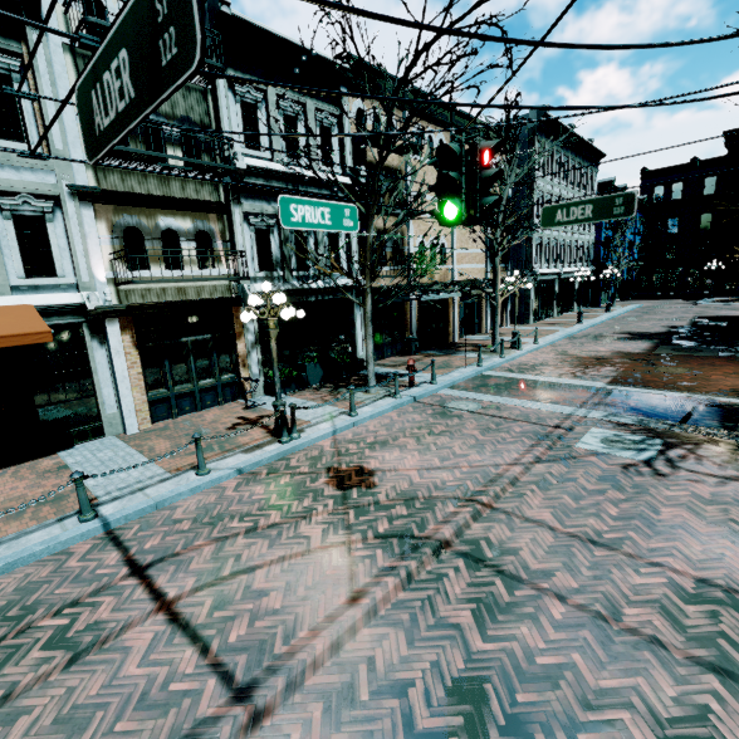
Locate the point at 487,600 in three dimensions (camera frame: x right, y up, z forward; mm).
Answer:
(1347, -2661, 4666)

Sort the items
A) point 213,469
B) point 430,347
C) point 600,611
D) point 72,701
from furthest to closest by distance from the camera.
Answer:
1. point 430,347
2. point 213,469
3. point 600,611
4. point 72,701

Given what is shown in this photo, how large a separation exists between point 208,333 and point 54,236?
436cm

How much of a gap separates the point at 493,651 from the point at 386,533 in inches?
87.6

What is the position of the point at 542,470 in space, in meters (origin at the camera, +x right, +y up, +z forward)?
(3.25, -1.91, 7.69)

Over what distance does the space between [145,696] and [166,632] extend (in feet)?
2.39

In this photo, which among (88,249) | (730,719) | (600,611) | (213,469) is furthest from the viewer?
(88,249)

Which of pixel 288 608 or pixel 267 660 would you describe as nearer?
pixel 267 660

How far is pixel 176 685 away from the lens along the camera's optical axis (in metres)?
3.78

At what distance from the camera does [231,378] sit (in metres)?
12.9

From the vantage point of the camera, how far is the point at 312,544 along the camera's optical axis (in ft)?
19.0

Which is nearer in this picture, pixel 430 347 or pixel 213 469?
pixel 213 469

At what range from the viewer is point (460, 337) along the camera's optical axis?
954 inches

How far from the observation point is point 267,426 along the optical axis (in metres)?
10.6

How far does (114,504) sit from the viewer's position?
691 centimetres

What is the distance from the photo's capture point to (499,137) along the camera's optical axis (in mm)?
16716

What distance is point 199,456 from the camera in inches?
308

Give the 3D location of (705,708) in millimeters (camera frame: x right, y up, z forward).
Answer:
(2809, -2839, 3445)

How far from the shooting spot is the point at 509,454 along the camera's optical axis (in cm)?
846

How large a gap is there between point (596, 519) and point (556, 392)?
7.07 m

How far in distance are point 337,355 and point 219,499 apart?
977 cm

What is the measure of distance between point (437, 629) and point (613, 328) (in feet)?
85.4
